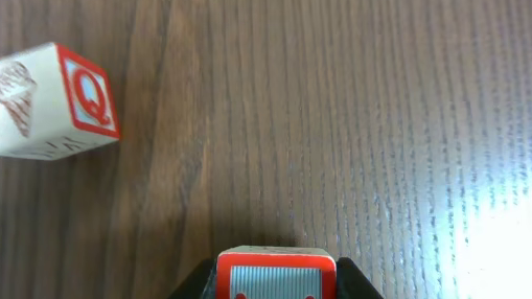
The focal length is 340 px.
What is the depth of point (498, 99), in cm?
12.3
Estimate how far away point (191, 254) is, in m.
0.13
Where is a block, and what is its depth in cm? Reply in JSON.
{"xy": [41, 88], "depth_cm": 10.7}
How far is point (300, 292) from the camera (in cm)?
8.2
